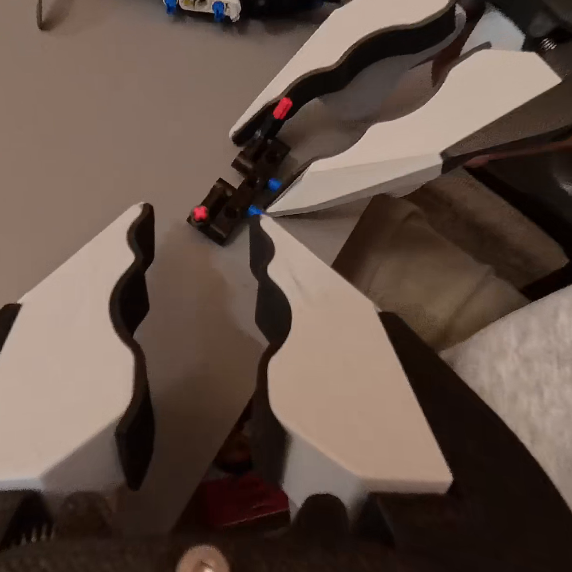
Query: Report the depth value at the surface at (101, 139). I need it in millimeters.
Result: 170 mm
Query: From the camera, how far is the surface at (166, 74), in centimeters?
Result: 20.0 cm
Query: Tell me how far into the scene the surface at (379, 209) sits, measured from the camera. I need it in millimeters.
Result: 244 mm
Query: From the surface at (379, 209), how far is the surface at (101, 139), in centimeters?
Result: 14.1 cm
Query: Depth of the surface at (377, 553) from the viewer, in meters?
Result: 0.057 m
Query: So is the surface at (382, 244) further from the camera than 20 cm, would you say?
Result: yes
